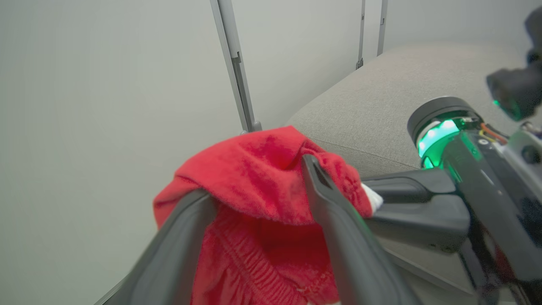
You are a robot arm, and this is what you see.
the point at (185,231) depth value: 2.7 in.
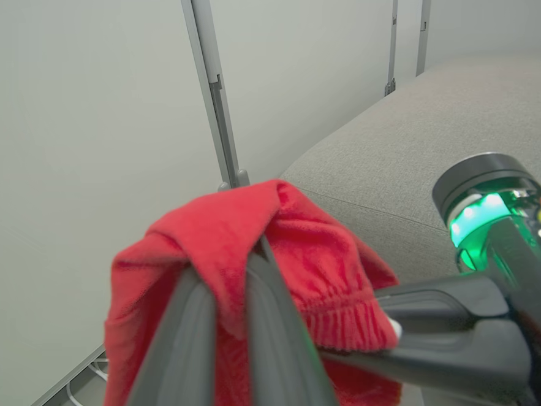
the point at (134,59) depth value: 20.2 in.
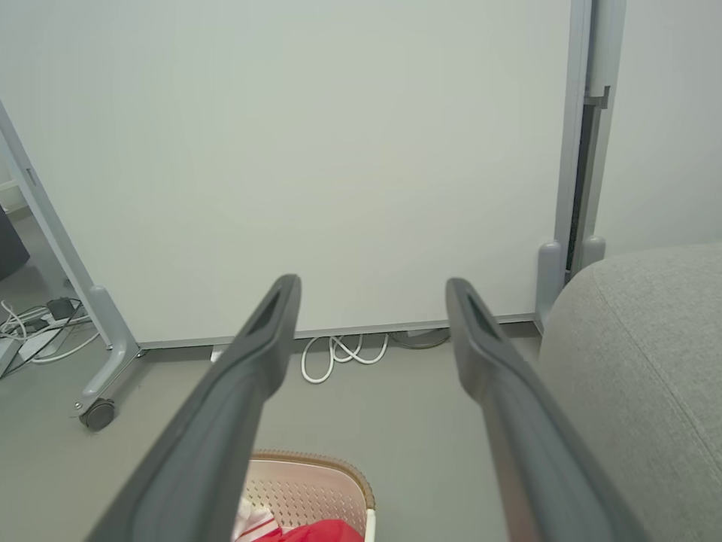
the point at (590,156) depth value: 23.2 in.
